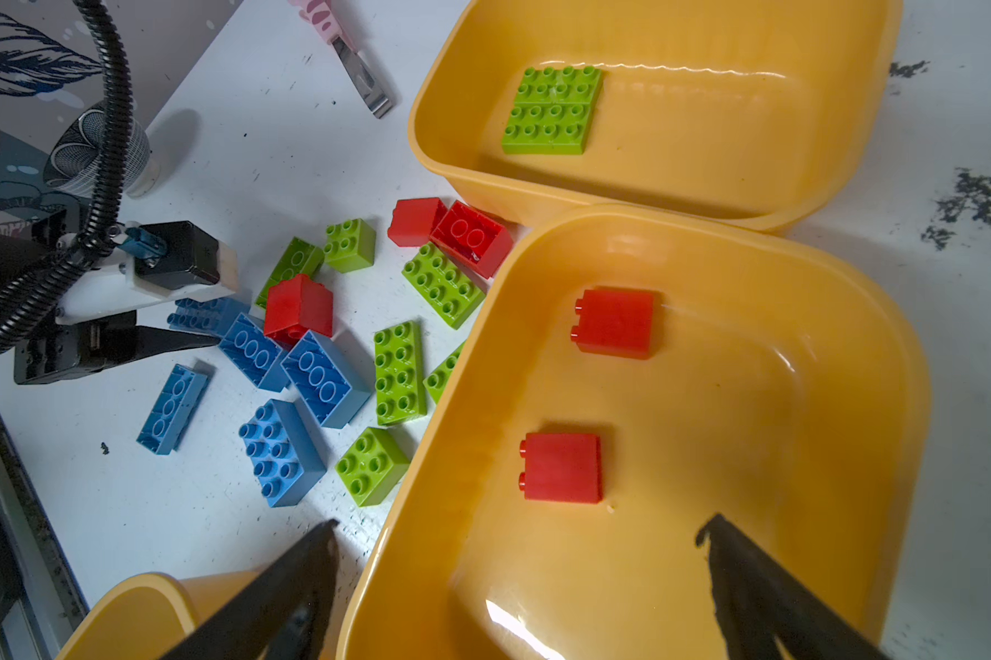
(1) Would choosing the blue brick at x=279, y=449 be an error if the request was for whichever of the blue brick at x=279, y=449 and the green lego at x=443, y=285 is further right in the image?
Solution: Yes
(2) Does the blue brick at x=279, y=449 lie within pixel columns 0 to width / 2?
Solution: Yes
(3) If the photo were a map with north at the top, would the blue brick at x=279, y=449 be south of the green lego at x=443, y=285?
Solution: Yes
